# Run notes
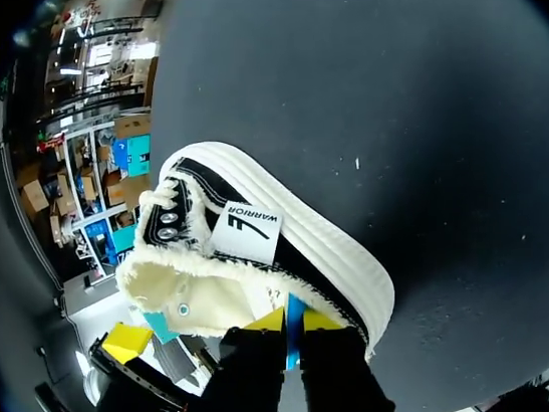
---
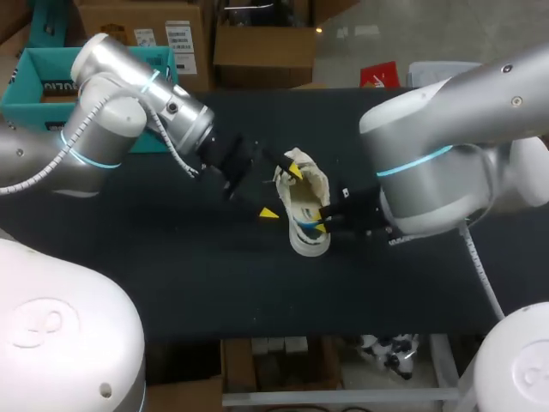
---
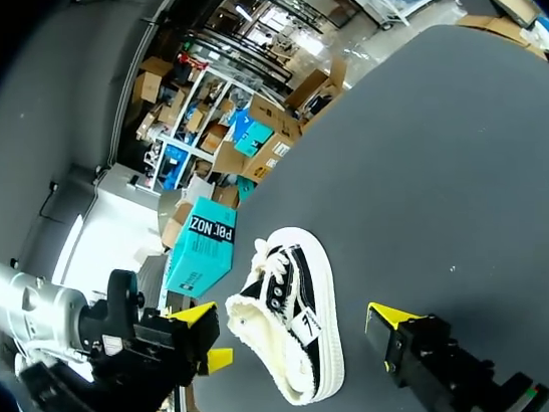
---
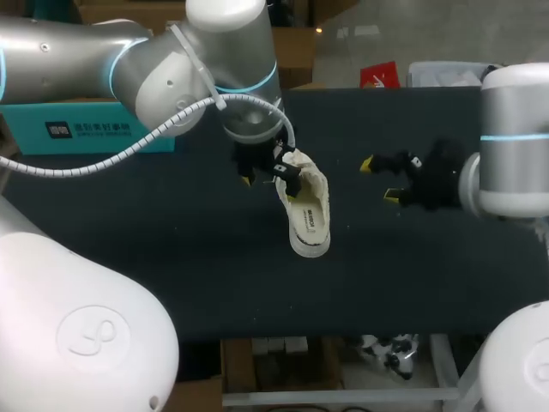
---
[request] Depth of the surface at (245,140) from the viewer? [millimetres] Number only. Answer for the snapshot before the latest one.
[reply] 1504
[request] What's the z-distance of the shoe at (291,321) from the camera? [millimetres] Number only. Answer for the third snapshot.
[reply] 207
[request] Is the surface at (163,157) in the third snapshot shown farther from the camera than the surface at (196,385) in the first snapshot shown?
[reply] yes
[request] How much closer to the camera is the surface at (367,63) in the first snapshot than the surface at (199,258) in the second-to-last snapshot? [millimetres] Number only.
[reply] 451
